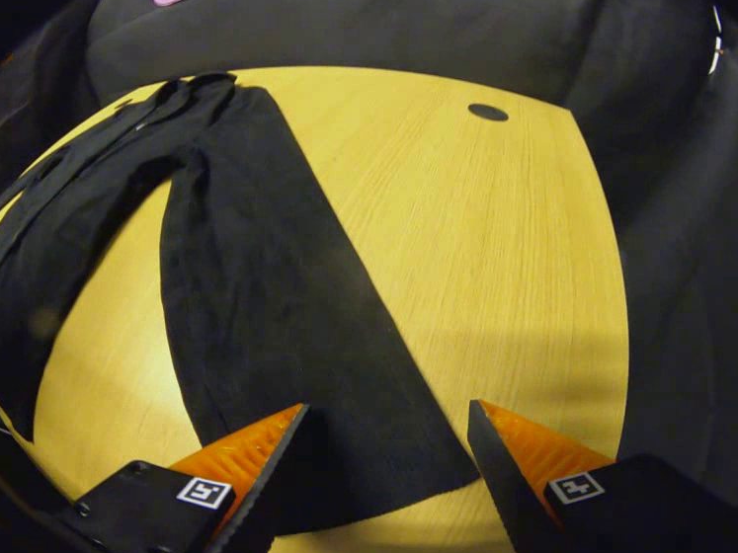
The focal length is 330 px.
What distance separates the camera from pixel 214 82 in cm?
43.6

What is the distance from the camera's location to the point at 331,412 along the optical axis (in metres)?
0.17

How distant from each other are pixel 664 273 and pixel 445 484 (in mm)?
708

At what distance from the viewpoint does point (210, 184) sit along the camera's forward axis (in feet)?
0.95

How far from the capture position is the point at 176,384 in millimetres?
178

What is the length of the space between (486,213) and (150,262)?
11.56 inches

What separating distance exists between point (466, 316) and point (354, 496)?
5.81 inches

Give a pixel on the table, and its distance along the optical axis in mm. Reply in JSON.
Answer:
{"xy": [511, 263], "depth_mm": 234}

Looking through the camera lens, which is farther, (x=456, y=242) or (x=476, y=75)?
(x=476, y=75)

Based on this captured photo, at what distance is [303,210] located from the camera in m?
0.26

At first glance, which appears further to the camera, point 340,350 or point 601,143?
point 601,143

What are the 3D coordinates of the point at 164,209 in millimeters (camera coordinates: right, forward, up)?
(-203, 272, 80)

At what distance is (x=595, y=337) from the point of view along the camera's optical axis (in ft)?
0.65

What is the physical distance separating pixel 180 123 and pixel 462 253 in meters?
0.43

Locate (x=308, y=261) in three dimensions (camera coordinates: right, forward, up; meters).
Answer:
(-0.044, 0.235, 0.013)

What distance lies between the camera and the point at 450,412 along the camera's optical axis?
172mm

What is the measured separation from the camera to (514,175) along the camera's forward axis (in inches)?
11.71
